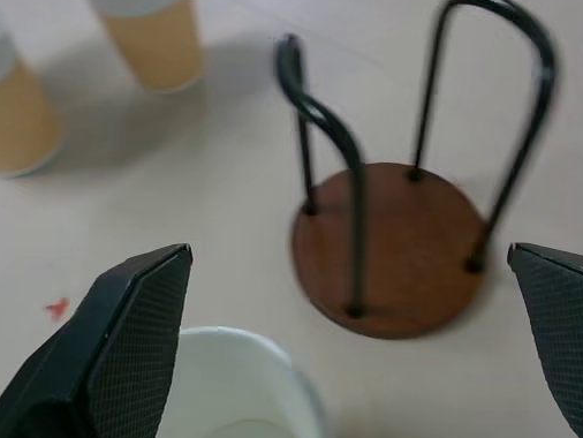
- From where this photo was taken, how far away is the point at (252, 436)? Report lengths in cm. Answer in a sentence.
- The depth of the point at (252, 436) is 19.5cm.
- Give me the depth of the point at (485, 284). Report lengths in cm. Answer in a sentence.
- In this image, the depth of the point at (485, 284) is roughly 22.8cm.
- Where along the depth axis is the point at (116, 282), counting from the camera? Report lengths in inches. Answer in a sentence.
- The distance from the camera to the point at (116, 282) is 3.0in.
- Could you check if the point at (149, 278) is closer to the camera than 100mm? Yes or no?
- Yes.
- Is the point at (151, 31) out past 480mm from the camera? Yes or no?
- No.
